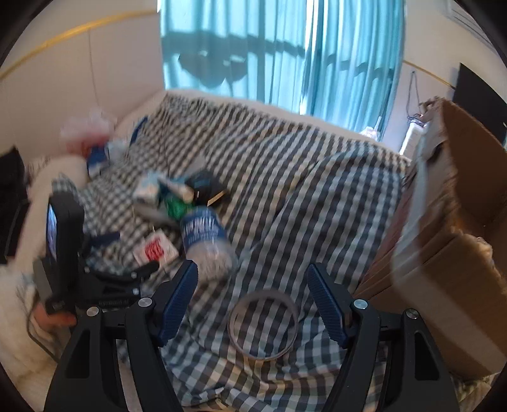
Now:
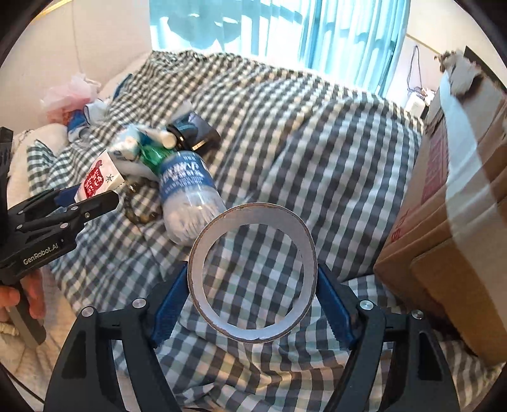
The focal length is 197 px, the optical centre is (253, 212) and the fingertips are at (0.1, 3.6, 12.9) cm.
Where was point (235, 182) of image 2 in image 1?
[243, 233]
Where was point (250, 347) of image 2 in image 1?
[253, 362]
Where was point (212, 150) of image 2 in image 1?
[224, 204]
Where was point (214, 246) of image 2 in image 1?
[226, 285]
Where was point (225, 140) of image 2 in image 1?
[234, 195]
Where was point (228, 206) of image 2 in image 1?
[237, 254]
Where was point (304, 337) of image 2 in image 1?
[295, 355]
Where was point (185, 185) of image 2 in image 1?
[204, 239]
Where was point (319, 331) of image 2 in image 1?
[306, 350]
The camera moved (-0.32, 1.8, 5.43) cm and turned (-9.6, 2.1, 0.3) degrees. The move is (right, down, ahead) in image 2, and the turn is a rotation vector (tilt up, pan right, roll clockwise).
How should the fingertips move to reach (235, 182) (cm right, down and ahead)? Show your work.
Match in image 1: (243, 233)
Lens distortion: small
Corrected for the turn = (243, 233) rotated by (9.6, -2.1, -0.3) degrees = (236, 200)
Shift in y = 200 − 182 = 18 px
Pixels from centre = 200 − 212 = -12 px
Depth = (focal length × move down − pixels from centre × move ahead) ÷ shift = (197 × 1.8 − (-12) × 5.43) ÷ 18 = (354.6 − (-65.16)) ÷ 18 = 419.76 ÷ 18 = 23.3 cm
Right of the camera = (x − centre x) × depth ÷ focal length = (235 − 253) × 23.3 ÷ 197 = -2.1 cm
Down from the camera = (y − centre y) × depth ÷ focal length = (182 − 212) × 23.3 ÷ 197 = -3.5 cm
From the fingertips = (right, down, depth) − fingertips = (-2.1, -3.5, 23.3) − (0.1, 3.6, 12.9) = (-2.2, -7.1, 10.4) cm
Would the fingertips close on that exact spot? no
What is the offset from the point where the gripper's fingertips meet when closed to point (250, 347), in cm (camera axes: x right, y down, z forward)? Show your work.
Match in image 1: (253, 362)
Lens distortion: too large to triangulate
Depth ≈ 14.1 cm
Right of the camera ≈ -0.2 cm
Down from the camera ≈ 11.7 cm
From the fingertips = (right, down, depth) − fingertips = (-0.2, 11.7, 14.1) − (0.1, 3.6, 12.9) = (-0.3, 8.1, 1.2) cm
Would the fingertips close on that exact spot? no
